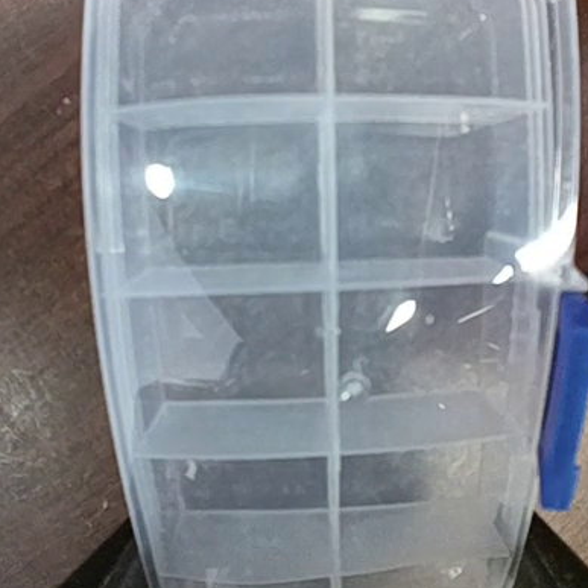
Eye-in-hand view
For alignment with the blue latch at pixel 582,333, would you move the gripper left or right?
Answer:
Right, as far as I can tell.
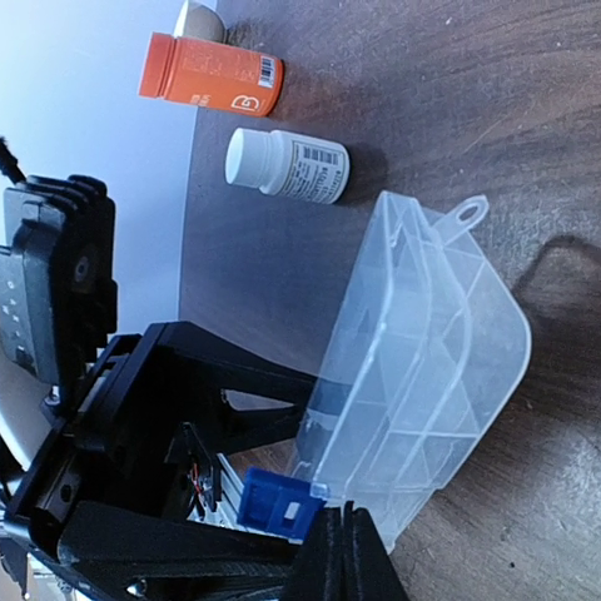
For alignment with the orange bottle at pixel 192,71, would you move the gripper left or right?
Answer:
Left, as far as I can tell.
